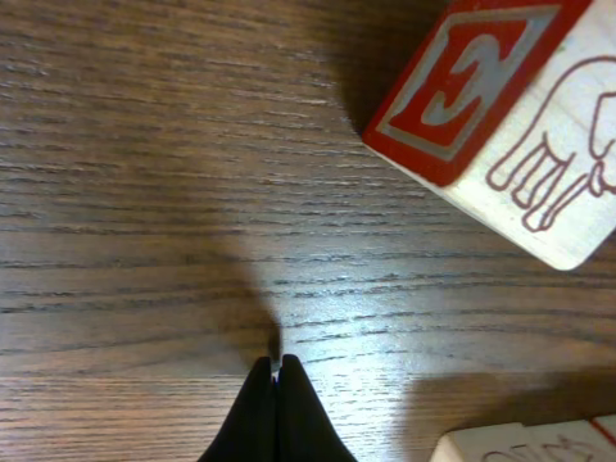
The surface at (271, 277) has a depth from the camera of 3.5 inches.
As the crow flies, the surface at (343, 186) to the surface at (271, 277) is 1.0 inches.
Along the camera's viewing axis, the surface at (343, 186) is 3.3 inches out.
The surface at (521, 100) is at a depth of 2.1 inches.
